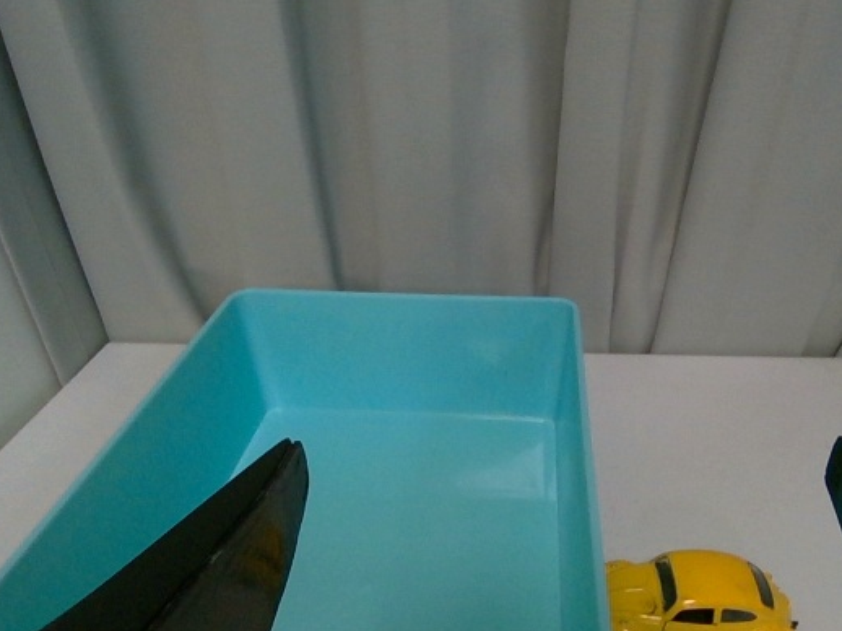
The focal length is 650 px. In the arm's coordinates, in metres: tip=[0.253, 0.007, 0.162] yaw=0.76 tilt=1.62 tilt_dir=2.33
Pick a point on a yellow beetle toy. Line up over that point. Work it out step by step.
Yellow beetle toy: pixel (699, 605)
Going straight down, the gripper lands: below the image
Error right in the image ≈ 0.098 m
Error up in the image ≈ 0.136 m
Image right, in the arm's axes = (cos(yaw), sin(yaw)) = (cos(0.76), sin(0.76)) = (0.725, 0.689)
Image up, in the arm's axes = (-sin(yaw), cos(yaw)) = (-0.689, 0.725)
Move = error right * image right + error up * image up = 0.098 * (0.725, 0.689) + 0.136 * (-0.689, 0.725) = (-0.023, 0.166) m
New position = tip + move = (0.253, 0.007) + (-0.023, 0.166) = (0.230, 0.173) m
Distance to move = sqrt((-0.023)^2 + 0.166^2) = 0.168 m
Lined up already (within 0.02 m)? 0.168 >= 0.02, so no
